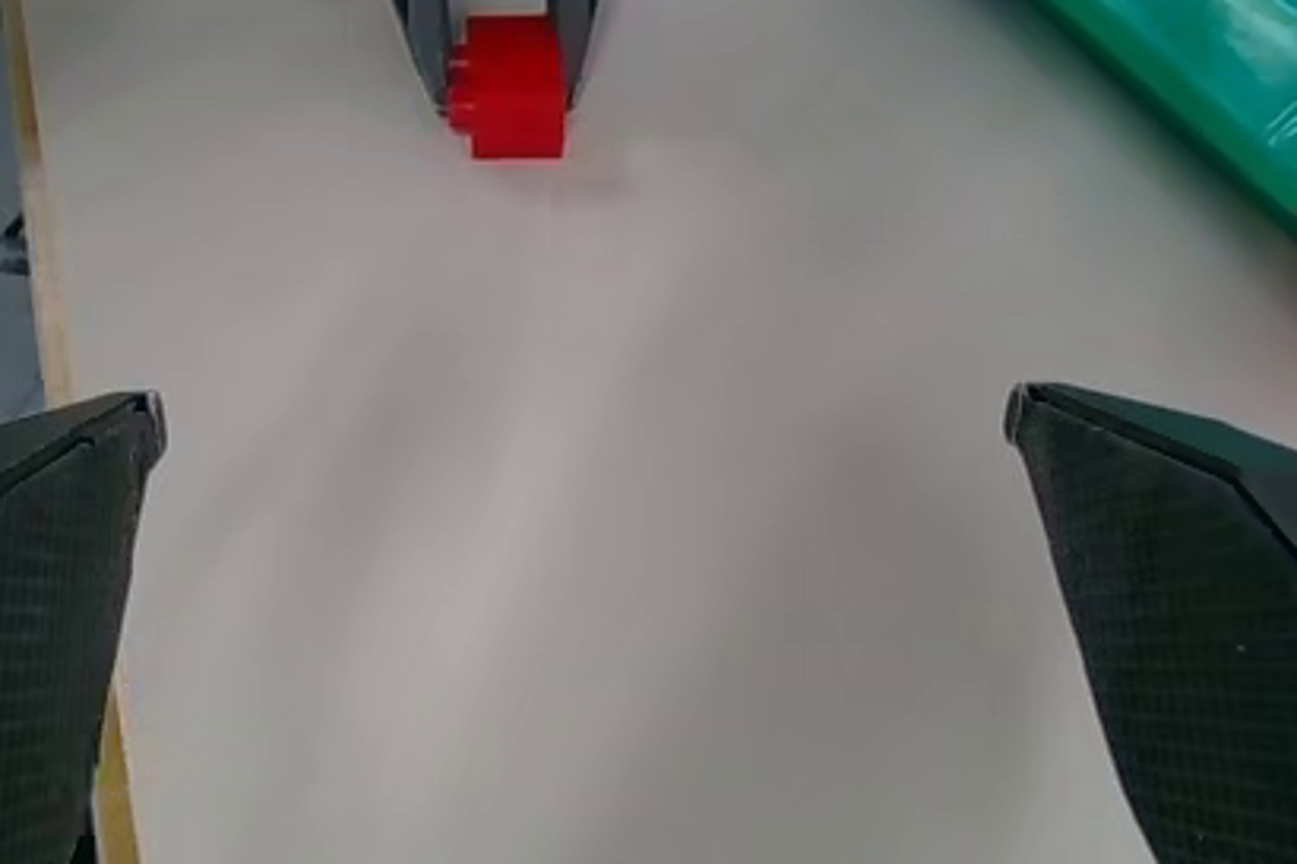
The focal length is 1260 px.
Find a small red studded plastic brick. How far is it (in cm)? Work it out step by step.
Location: (504, 106)
Edges: (450, 88), (564, 88)
Apparent span = 564 - 450 = 114 px
Physical span ~ 2.3 cm
Distance from the camera = focal length * physical span / apparent span = 1260 * 2.3 / 114 = 25.4 cm
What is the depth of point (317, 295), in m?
0.229
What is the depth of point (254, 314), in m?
0.225
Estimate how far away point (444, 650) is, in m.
0.177
